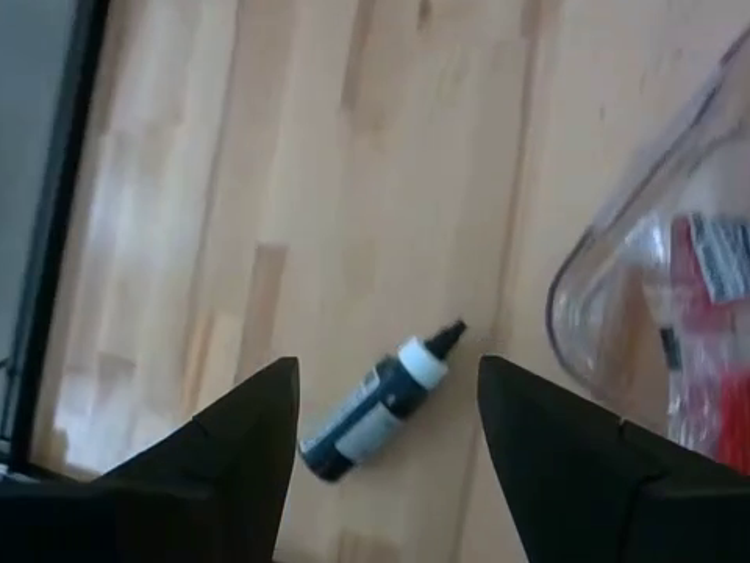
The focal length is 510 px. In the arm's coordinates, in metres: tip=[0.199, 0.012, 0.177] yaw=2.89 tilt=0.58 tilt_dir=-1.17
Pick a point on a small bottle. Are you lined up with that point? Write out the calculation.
Small bottle: at (382, 405)
Spot straight below the gripper: (490, 352)
Gap right in the picture ≈ -0.055 m
Gap up in the picture ≈ -0.028 m
Picture right, in the arm's axes = (cos(yaw), sin(yaw)) = (cos(2.89), sin(2.89)) = (-0.969, 0.249)
Picture up, in the arm's axes = (-sin(yaw), cos(yaw)) = (-0.249, -0.969)
Move = gap right · picture right + gap up · picture up = -0.055 · (-0.969, 0.249) + (-0.028) · (-0.249, -0.969) = (0.060, 0.013) m
New position = tip + move = (0.199, 0.012) + (0.060, 0.013) = (0.259, 0.025) m
Length of the move = √(0.060² + 0.013²) = 0.061 m
Lined up (within 0.02 m)? 0.061 ≥ 0.02, so no
